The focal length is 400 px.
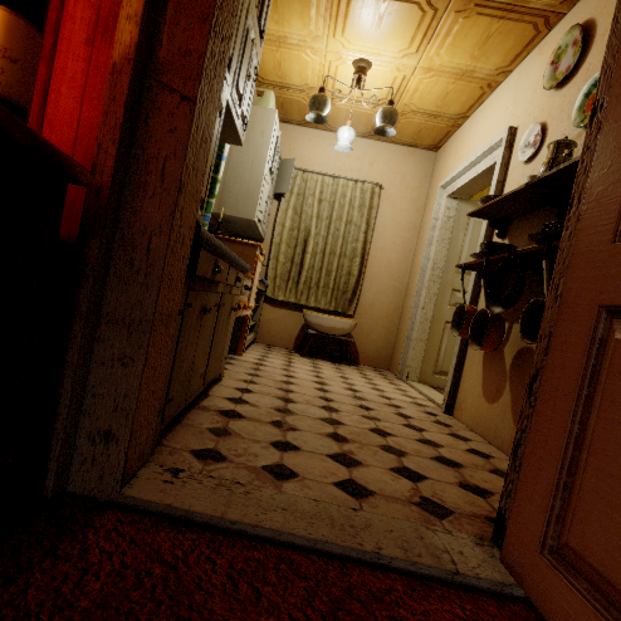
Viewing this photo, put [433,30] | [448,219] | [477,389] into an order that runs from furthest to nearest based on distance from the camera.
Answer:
[448,219], [433,30], [477,389]

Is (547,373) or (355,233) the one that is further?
(355,233)

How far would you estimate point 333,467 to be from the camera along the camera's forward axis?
1.66 meters

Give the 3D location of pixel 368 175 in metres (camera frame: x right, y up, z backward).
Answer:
(0.74, 1.77, -5.40)

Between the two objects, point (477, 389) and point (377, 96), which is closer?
point (477, 389)

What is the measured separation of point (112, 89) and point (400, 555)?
1399mm

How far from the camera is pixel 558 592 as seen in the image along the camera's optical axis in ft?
3.13

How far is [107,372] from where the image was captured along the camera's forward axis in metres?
1.02

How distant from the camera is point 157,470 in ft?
3.95

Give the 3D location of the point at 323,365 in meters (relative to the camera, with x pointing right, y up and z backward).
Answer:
(0.13, -0.62, -4.59)

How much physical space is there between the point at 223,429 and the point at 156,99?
1329 mm

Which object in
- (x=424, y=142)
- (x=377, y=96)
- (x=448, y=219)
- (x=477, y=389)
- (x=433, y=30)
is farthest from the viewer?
(x=424, y=142)

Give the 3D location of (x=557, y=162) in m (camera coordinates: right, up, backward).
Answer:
(1.32, 0.80, -2.32)

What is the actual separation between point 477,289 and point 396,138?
9.23 ft

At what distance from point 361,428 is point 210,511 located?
1.40 meters

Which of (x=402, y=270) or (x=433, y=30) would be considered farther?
(x=402, y=270)

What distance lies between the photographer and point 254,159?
13.2 feet

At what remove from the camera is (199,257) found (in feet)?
4.44

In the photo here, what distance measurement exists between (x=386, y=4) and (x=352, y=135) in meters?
1.18

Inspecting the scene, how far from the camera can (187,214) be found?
1.14m

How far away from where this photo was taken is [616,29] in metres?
1.26

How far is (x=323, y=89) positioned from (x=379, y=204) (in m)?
2.04

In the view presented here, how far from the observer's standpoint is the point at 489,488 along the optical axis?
1846 millimetres
